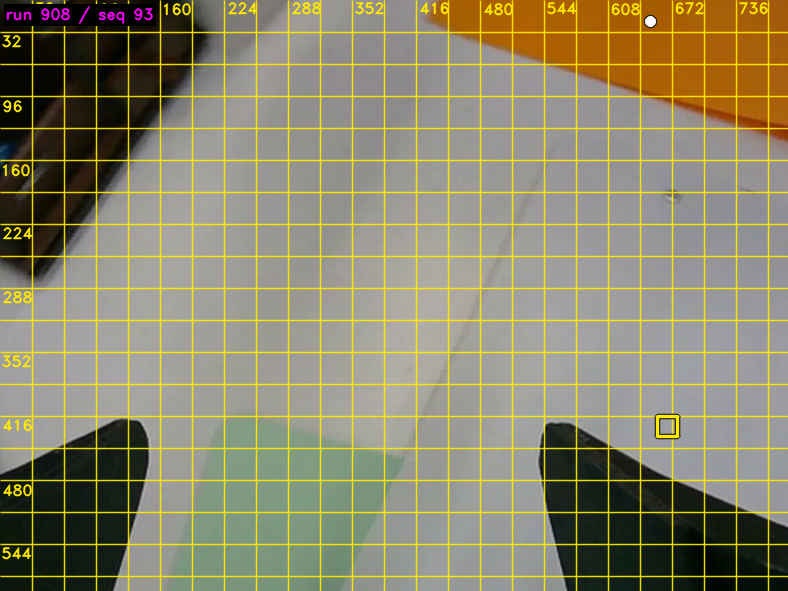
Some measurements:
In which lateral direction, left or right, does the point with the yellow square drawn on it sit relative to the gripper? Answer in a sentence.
Right for the point with the yellow square drawn on it.
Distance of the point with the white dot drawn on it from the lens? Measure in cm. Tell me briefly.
Roughly 41 cm.
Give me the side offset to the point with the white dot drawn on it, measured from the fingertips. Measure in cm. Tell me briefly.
Estimate: 18 cm right.
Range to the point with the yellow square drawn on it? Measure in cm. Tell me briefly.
34 cm, roughly.
